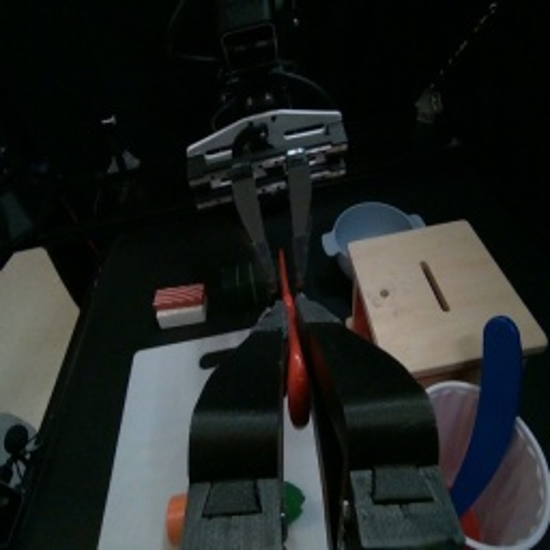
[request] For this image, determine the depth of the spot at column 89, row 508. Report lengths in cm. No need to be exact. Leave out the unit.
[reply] 38
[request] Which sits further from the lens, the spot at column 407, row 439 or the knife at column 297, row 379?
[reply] knife at column 297, row 379
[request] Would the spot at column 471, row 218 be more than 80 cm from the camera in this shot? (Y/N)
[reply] N
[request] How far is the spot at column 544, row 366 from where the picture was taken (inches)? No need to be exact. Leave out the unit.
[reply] 17
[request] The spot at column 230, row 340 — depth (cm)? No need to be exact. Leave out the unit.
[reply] 51
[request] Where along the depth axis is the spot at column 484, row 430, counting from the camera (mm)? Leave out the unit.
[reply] 277
